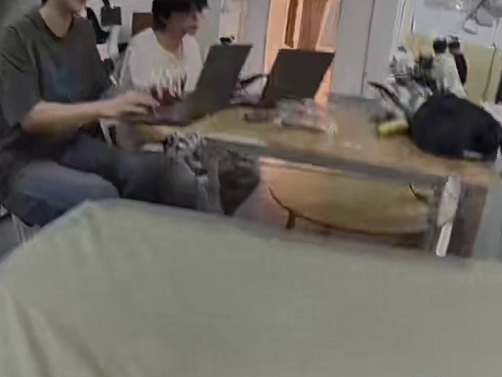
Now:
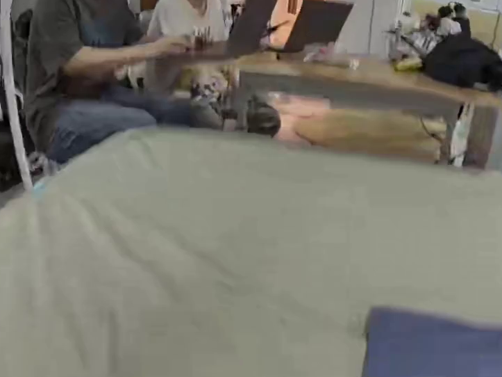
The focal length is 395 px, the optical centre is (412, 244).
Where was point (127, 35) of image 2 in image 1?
[93, 86]
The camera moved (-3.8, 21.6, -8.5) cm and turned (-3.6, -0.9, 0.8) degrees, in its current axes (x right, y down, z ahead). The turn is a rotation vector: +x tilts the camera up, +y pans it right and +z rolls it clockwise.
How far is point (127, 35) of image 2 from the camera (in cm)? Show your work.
In image 1: (93, 86)
Lens distortion: too large to triangulate
Estimated depth ≈ 109.6 cm
